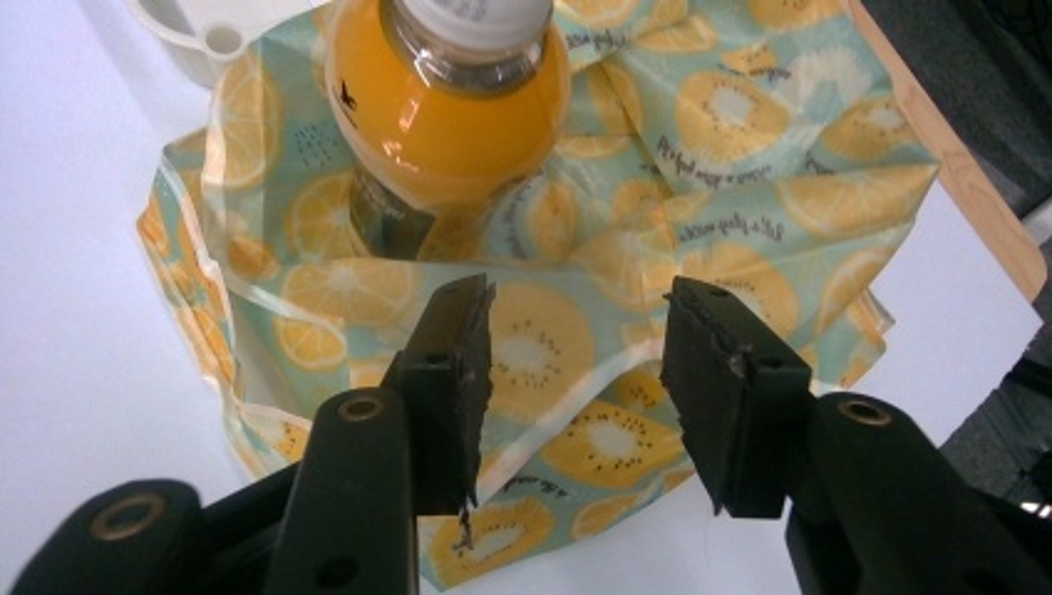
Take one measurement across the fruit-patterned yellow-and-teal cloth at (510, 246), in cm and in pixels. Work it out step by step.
Real span ≈ 29.6 cm
Edge pixels: (212, 379), (887, 79)
Span in pixels = √((887 - 212)² + (379 - 79)²) = 739 px
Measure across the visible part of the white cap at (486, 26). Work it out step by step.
Real span ≈ 2.3 cm
Edge pixels: (425, 26), (544, 26)
Span in pixels = 544 - 425 = 119 px
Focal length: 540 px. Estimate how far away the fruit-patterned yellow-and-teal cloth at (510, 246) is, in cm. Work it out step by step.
Depth = focal length × real span / span in pixels = 540 × 29.6 / 739 = 21.6 cm
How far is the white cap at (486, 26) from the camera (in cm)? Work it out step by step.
Depth = focal length × real span / span in pixels = 540 × 2.3 / 119 = 10.4 cm
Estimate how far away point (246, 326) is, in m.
0.188
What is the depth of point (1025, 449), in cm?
109.0
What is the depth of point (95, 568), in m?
0.047
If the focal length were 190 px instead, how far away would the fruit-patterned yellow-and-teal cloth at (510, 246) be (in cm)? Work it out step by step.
Depth = focal length × real span / span in pixels = 190 × 29.6 / 739 = 7.6 cm
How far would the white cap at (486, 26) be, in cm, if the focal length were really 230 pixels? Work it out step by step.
Depth = focal length × real span / span in pixels = 230 × 2.3 / 119 = 4.4 cm
